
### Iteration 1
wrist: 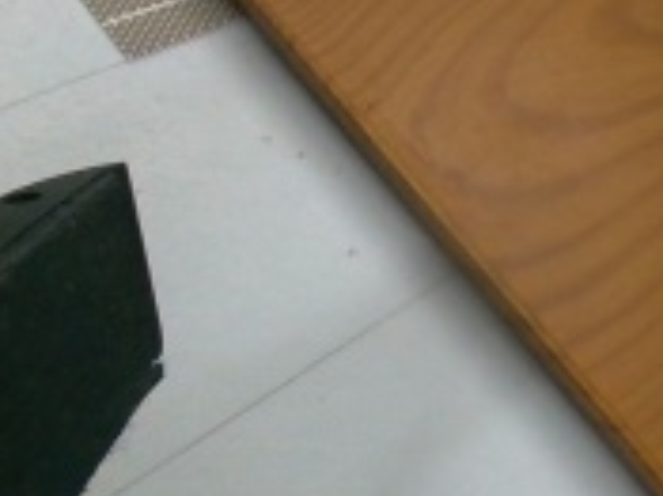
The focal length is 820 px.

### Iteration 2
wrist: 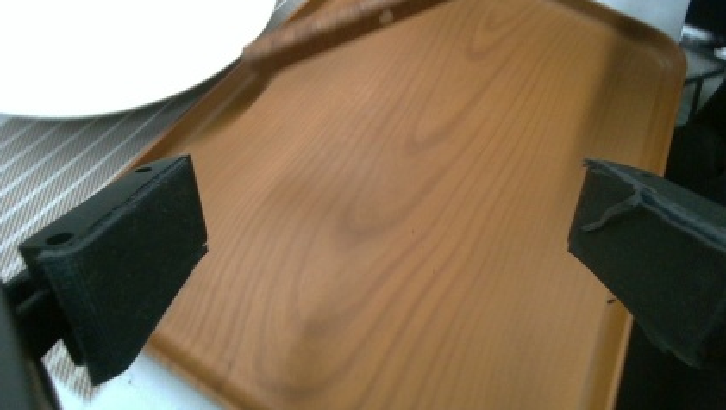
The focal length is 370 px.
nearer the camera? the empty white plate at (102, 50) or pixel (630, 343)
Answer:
pixel (630, 343)
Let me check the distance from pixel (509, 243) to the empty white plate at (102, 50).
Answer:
approximately 27.5 cm
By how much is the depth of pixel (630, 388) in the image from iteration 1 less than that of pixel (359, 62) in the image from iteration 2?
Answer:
7.4 cm
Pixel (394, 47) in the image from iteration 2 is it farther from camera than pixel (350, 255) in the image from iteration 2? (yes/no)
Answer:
yes
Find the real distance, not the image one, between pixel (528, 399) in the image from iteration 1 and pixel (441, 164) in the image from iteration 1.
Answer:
approximately 6.4 cm
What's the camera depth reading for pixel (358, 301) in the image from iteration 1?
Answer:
approximately 19.2 cm
